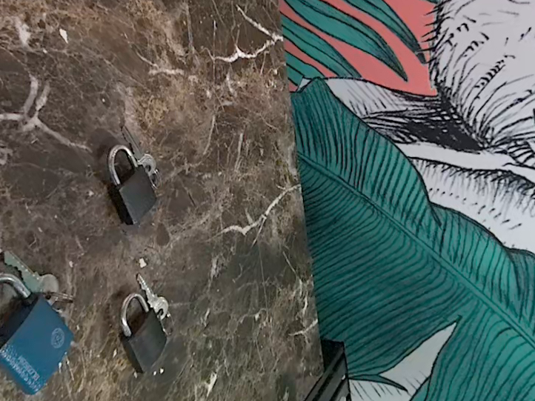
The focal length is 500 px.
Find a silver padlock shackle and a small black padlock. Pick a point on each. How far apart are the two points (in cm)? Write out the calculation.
Silver padlock shackle: pixel (0, 278), depth ~ 25.9 cm
Small black padlock: pixel (133, 192), depth ~ 35.0 cm
Gap across the image ~ 6.2 cm
Depth gap = 35.0 - 25.9 = 9.1 cm
Distance = sqrt(gap across the image**2 + depth gap**2) = sqrt(6.2**2 + 9.1**2) = 11.0 cm
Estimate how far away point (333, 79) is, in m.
0.687
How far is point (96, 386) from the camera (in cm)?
32.1
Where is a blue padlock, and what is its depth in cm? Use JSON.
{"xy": [30, 349], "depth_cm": 26.5}
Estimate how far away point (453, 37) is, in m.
0.608
